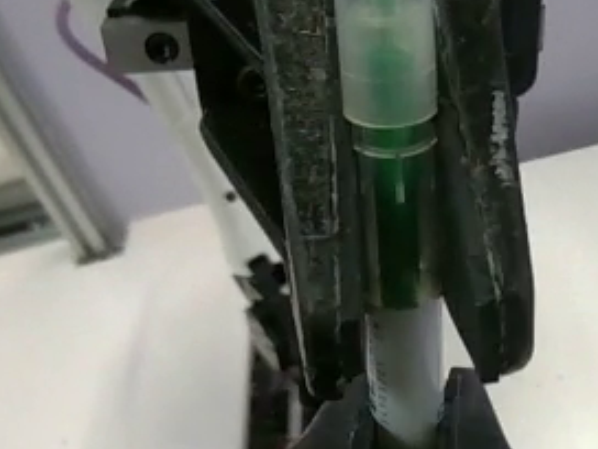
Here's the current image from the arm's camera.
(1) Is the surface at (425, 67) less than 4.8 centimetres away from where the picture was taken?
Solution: No
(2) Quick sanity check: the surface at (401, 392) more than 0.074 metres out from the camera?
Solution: Yes
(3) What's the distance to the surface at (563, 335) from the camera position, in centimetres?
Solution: Depth: 60.4 centimetres.
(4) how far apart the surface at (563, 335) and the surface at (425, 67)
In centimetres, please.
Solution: Close to 54.8 centimetres.
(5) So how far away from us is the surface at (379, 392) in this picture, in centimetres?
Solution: Somewhere near 10.5 centimetres.
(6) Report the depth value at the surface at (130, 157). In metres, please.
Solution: 0.859 metres.
